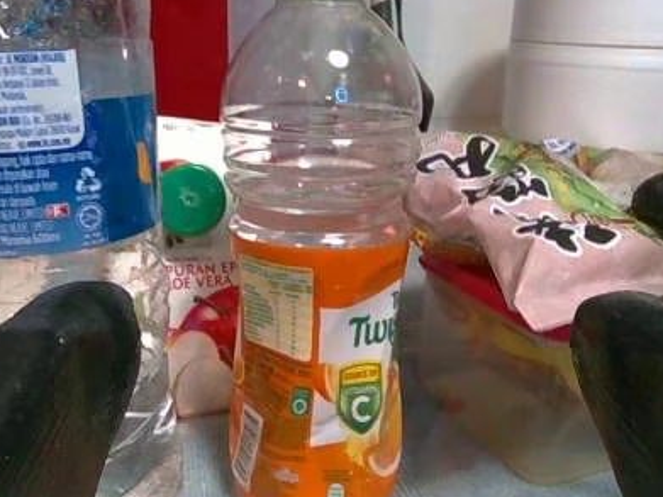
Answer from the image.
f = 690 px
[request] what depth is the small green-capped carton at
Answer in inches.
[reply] 10 inches
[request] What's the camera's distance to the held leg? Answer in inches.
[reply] Can't see any held leg
